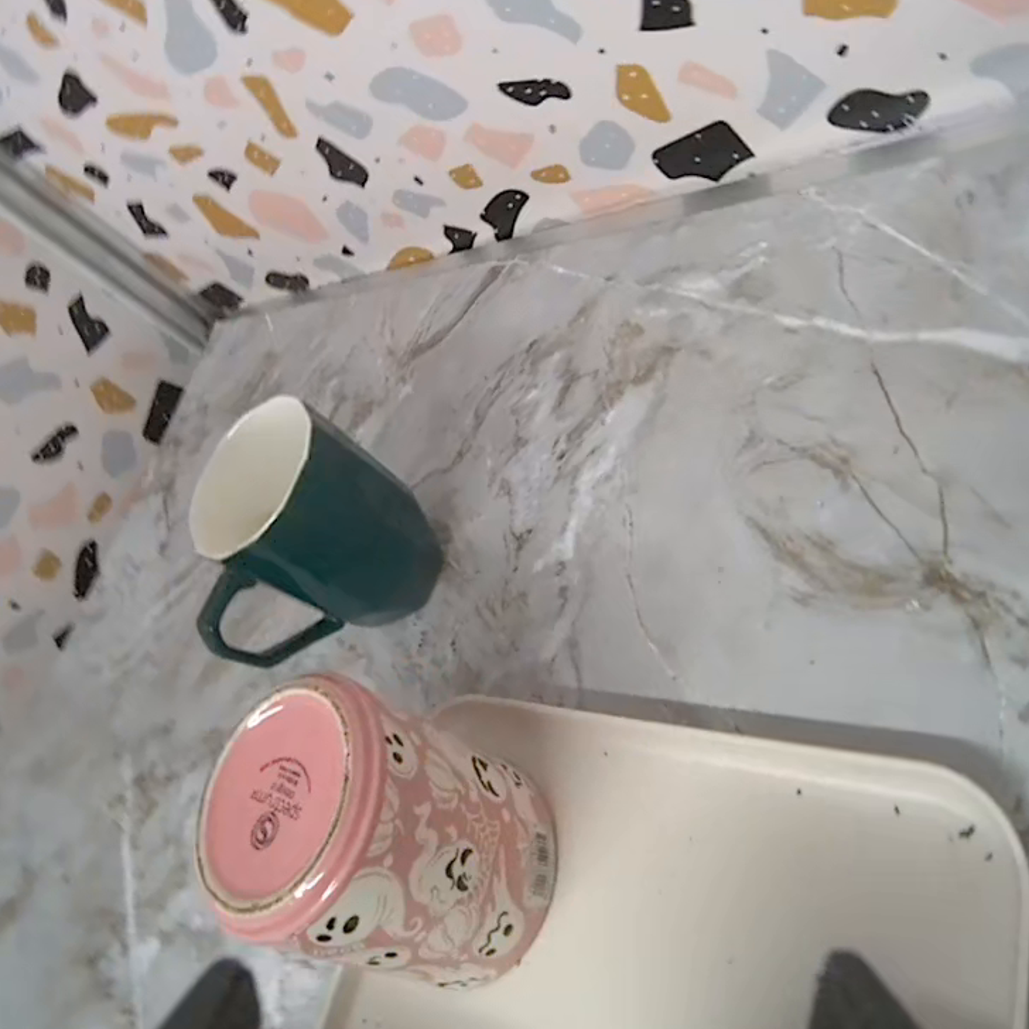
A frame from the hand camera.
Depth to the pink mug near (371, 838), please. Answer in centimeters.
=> around 30.9 cm
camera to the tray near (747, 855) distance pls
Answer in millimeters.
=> around 343 mm
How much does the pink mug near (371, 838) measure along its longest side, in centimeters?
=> around 13.7 cm
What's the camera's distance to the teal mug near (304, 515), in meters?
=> around 0.434 m
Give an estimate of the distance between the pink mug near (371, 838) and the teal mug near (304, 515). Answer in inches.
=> around 6.4 in
